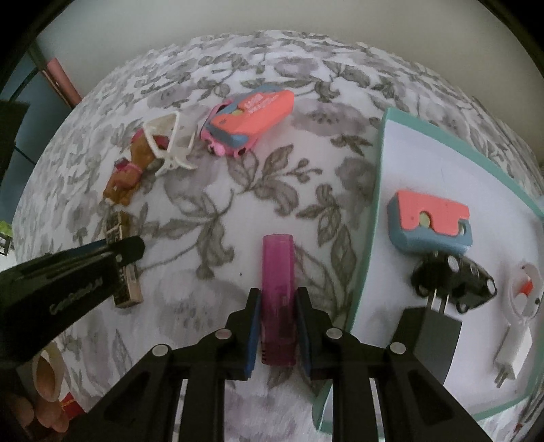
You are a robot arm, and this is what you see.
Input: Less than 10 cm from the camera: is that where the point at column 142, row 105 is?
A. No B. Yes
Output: A
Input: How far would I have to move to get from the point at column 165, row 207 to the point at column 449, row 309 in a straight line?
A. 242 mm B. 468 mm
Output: A
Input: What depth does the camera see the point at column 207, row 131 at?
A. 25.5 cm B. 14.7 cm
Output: B
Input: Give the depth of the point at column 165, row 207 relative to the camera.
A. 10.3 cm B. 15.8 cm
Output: B
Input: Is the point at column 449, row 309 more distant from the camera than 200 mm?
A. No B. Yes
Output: A
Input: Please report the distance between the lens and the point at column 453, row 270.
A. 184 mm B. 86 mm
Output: B
